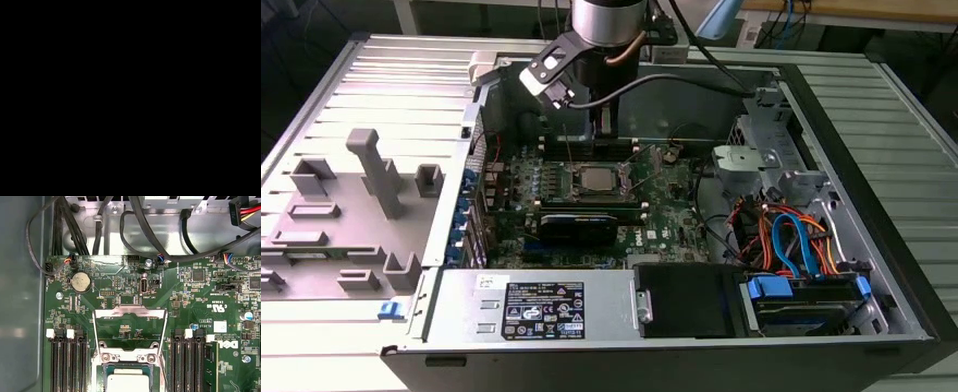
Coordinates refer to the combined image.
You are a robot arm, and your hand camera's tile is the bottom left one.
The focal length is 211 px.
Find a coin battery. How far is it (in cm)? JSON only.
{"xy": [80, 281], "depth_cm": 21.8}
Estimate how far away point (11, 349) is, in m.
0.17
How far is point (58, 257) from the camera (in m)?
0.23
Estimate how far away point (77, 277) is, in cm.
21.8
